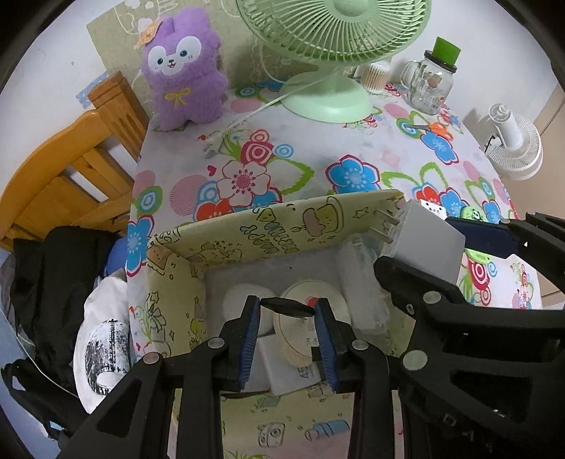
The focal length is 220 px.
Q: What's the distance to point (222, 127) from the camera position? In meters, please. Digits only.
A: 0.311
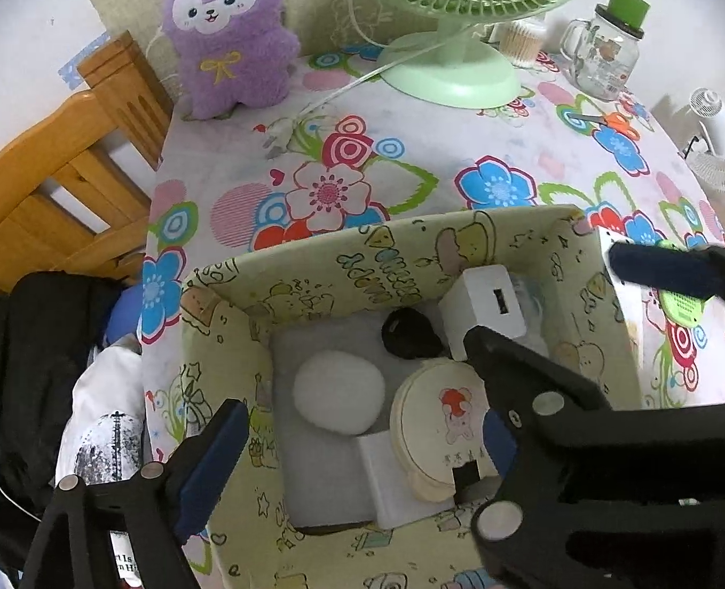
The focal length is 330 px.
Q: What's the distance to point (388, 179) from the camera position? In meters, please. Digits only.
A: 0.265
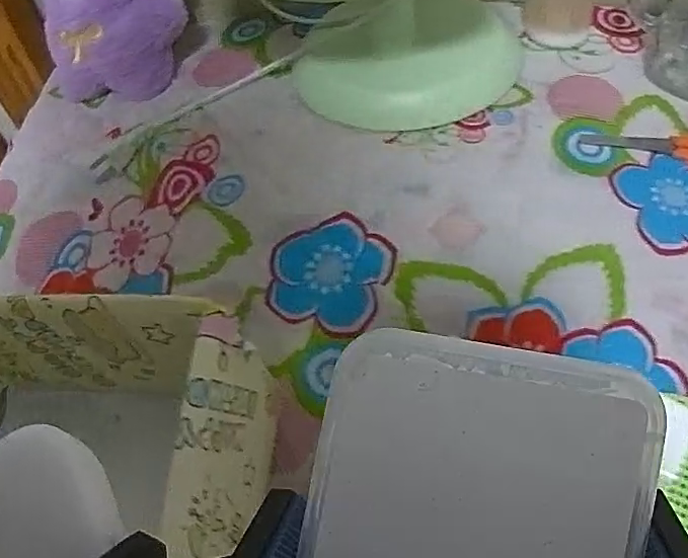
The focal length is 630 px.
Q: What's the distance to point (484, 282) from the camera position? In meters, please. Digits only.
A: 0.347
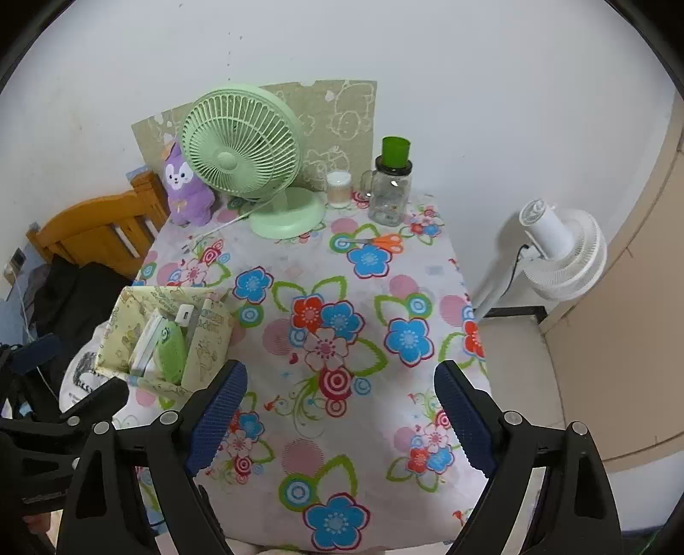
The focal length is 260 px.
Q: What's the distance to point (222, 233) from the camera position? In meters, please. Digits only.
A: 0.555
